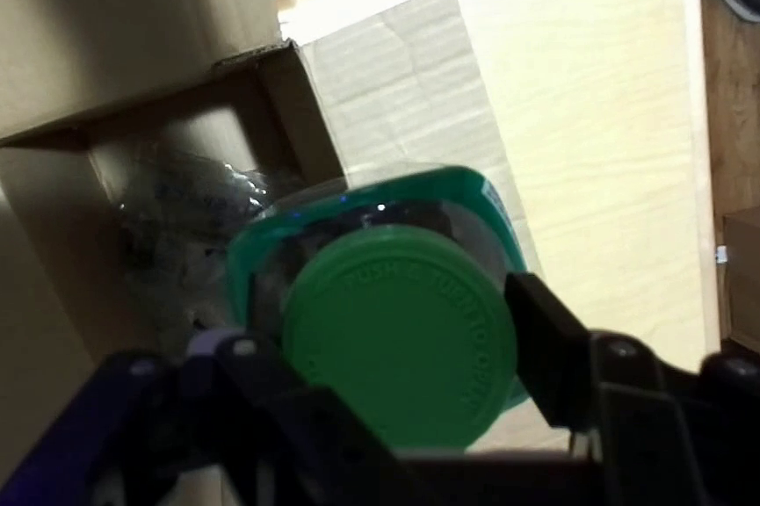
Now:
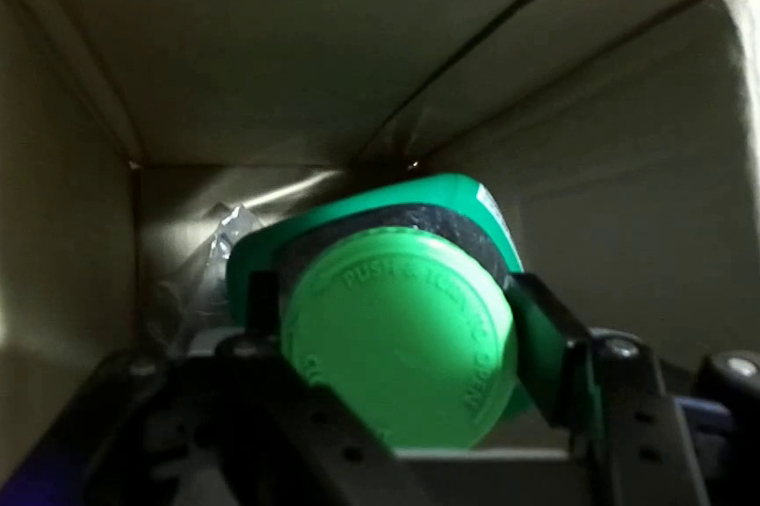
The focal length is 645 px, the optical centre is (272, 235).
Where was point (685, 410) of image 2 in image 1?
on the gripper
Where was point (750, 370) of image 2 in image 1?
on the gripper
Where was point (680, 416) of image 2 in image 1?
on the gripper
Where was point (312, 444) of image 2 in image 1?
on the gripper
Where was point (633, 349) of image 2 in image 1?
on the gripper
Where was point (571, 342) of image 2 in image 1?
on the gripper
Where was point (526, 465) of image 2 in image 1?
on the gripper
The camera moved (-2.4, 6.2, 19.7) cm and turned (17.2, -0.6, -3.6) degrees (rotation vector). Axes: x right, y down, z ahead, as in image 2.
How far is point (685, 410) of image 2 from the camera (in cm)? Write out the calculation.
Same point in image 1: it moves with the camera, so can't triangulate
Depth by eye ≈ 11.3 cm
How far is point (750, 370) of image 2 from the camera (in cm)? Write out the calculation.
Same point in image 1: it moves with the camera, so can't triangulate
Depth by eye ≈ 11.4 cm
